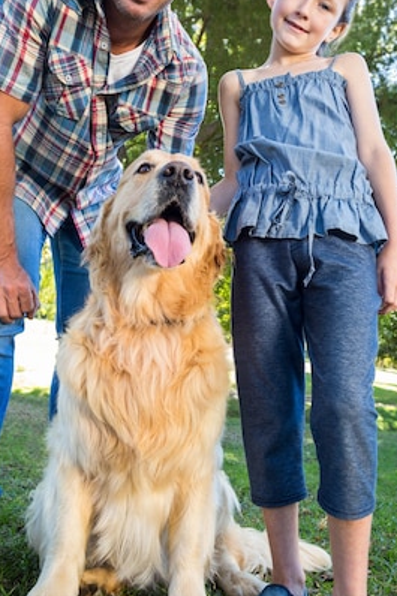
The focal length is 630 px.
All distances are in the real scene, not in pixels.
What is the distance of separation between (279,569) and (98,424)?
825 mm

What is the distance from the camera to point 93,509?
2282 millimetres

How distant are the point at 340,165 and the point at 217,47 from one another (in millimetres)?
5853

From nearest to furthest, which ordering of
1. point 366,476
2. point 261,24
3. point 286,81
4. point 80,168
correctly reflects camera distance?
1. point 366,476
2. point 286,81
3. point 80,168
4. point 261,24

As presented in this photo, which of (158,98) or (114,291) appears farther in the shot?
(158,98)

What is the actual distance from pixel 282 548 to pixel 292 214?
1.19 m

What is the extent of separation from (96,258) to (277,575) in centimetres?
139

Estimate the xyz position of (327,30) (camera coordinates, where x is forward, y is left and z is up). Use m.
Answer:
(2.41, -0.50, 1.04)

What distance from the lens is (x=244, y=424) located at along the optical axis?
7.58 ft

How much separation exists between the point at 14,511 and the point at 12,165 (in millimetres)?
1868

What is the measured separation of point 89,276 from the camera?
2.76m

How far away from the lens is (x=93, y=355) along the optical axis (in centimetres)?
234

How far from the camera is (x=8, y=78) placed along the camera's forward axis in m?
2.53

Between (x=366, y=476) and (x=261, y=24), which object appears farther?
(x=261, y=24)

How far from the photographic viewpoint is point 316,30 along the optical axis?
93.7 inches

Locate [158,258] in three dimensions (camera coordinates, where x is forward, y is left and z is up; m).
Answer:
(2.39, 0.15, 0.15)

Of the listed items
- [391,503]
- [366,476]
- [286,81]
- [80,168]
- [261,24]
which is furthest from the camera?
[261,24]

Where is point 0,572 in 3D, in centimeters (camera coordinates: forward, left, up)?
(232, 72, -99)

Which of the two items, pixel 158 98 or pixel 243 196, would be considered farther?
pixel 158 98

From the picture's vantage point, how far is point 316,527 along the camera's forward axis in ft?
12.7

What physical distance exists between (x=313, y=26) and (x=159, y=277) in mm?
1125

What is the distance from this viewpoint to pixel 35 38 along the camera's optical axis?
102 inches

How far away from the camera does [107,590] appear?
2.34 meters
